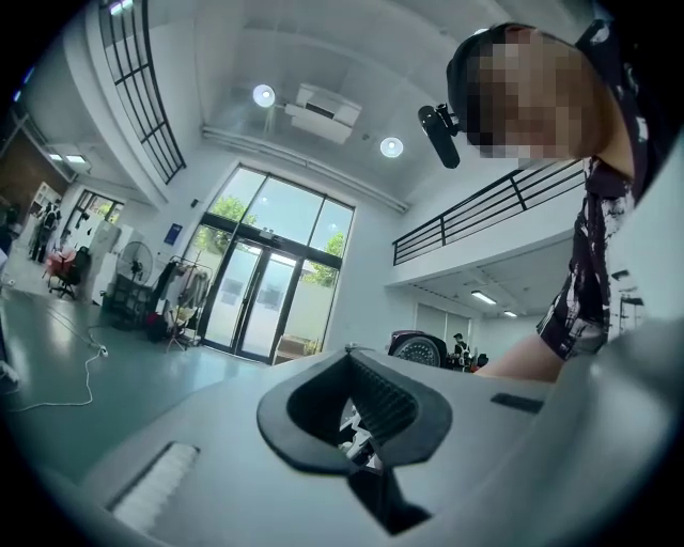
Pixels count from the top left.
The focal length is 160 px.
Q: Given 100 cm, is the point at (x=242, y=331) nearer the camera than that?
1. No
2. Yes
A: 1.
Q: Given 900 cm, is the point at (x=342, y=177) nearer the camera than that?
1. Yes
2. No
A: 1.
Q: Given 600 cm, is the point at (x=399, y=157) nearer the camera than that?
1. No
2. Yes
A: 2.
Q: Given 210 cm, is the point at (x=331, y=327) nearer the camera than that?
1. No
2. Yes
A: 1.
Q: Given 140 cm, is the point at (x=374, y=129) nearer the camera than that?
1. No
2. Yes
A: 1.
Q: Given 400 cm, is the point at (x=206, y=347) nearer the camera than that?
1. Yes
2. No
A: 1.
